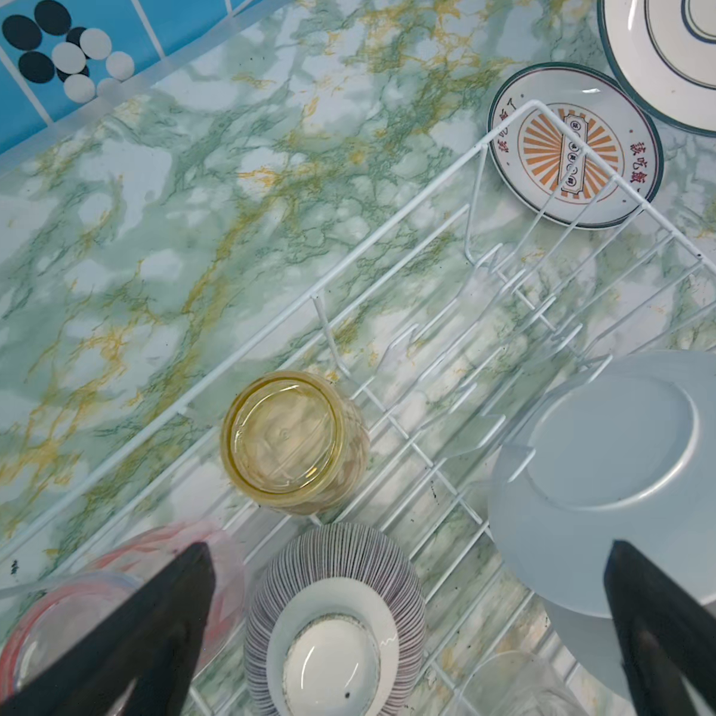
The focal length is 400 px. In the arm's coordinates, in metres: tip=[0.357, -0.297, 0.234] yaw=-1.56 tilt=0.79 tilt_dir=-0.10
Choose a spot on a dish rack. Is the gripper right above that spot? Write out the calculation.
Dish rack: at (527, 311)
Where the gripper would land: (370, 502)
Error right in the picture ≈ 0.136 m
Error up in the picture ≈ 0.148 m
Picture right, in the arm's axes = (cos(yaw), sin(yaw)) = (cos(-1.56), sin(-1.56)) = (0.011, -1.000)
Picture up, in the arm's axes = (-sin(yaw), cos(yaw)) = (1.000, 0.011)
Move = error right × picture right + error up × picture up = 0.136 × (0.011, -1.000) + 0.148 × (1.000, 0.011) = (0.149, -0.134) m
New position = tip + move = (0.357, -0.297) + (0.149, -0.134) = (0.506, -0.431) m
Length of the move = √(0.149² + (-0.134)²) = 0.200 m
Lined up (within 0.02 m)? 0.200 ≥ 0.02, so no
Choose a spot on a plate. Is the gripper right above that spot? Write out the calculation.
Plate: at (675, 460)
Where the gripper would land: (370, 502)
Error right in the picture ≈ 0.144 m
Error up in the picture ≈ 0.023 m
Picture right, in the arm's axes = (cos(yaw), sin(yaw)) = (cos(-1.56), sin(-1.56)) = (0.011, -1.000)
Picture up, in the arm's axes = (-sin(yaw), cos(yaw)) = (1.000, 0.011)
Move = error right × picture right + error up × picture up = 0.144 × (0.011, -1.000) + 0.023 × (1.000, 0.011) = (0.025, -0.144) m
New position = tip + move = (0.357, -0.297) + (0.025, -0.144) = (0.382, -0.441) m
Length of the move = √(0.025² + (-0.144)²) = 0.146 m
Lined up (within 0.02 m)? 0.146 ≥ 0.02, so no
